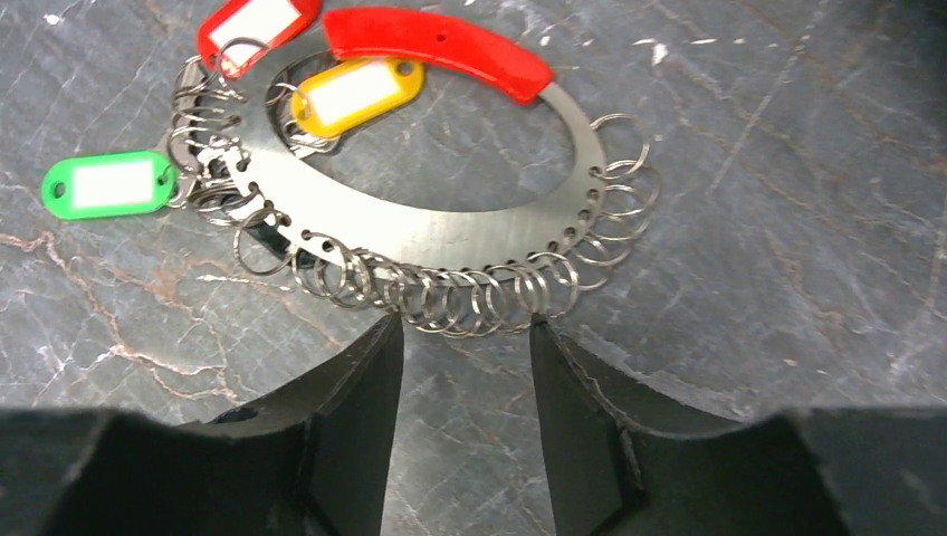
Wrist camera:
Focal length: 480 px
measured fingertip distance to the red key at pixel 267,21 (centimeters) = 13
the yellow-tagged key at pixel 363,88 side-to-side offset relative to the gripper (centimeters; count right as positive) = -4
range to the metal plate at pixel 436,239 (centimeters) = 17
distance camera to the green-tagged key at pixel 109,184 (centimeters) = 17
side offset from the fingertips to the green-tagged key at pixel 109,184 (centimeters; count right as positive) = -13
gripper lateral delta to the metal plate at pixel 436,239 (centimeters; count right as positive) = -1
end effector advance needed to reach the yellow-tagged key at pixel 363,88 (centimeters) = 7
